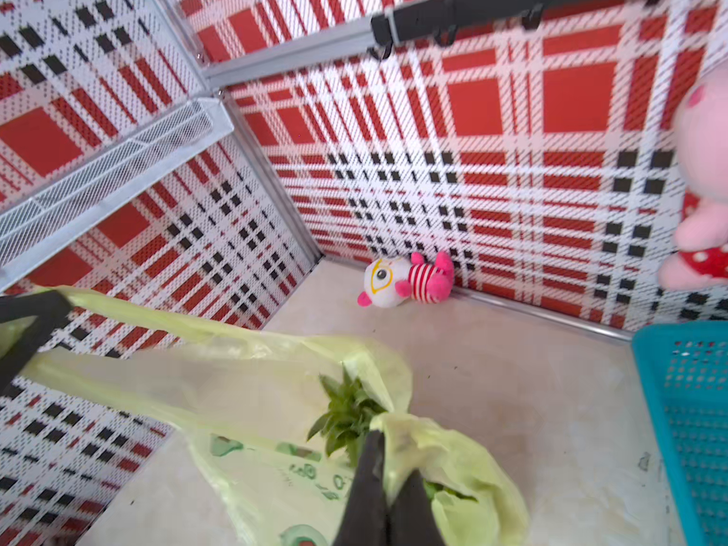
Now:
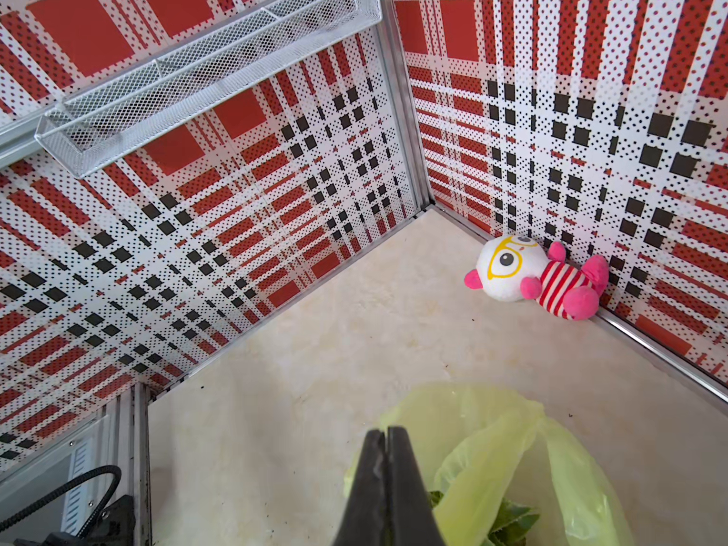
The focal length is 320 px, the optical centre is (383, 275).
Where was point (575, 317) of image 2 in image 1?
[438, 297]
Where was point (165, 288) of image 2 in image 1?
[68, 413]
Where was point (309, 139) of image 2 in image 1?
[195, 231]
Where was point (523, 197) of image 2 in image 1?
[382, 227]
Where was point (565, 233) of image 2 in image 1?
[417, 244]
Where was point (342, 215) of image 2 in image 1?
[243, 288]
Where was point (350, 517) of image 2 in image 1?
on the gripper
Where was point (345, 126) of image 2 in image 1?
[226, 213]
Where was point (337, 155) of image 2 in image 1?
[225, 238]
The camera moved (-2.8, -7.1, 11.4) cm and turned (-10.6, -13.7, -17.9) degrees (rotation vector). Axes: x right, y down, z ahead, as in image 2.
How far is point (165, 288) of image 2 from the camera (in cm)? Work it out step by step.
In image 1: (68, 413)
Lens distortion: small, but non-square pixels can throw off triangulation
Depth: about 60.6 cm
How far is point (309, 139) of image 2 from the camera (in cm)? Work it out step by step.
In image 1: (195, 231)
Lens distortion: small, but non-square pixels can throw off triangulation
Depth: about 60.6 cm
